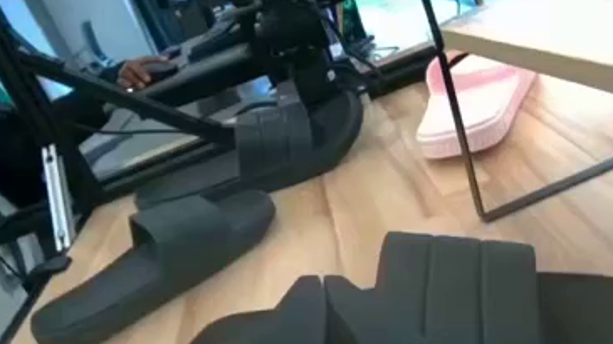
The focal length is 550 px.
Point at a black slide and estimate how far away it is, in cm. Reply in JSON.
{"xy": [192, 235], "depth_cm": 47.4}
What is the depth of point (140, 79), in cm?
118.9
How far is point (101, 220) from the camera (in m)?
0.737
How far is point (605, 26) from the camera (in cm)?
23.3
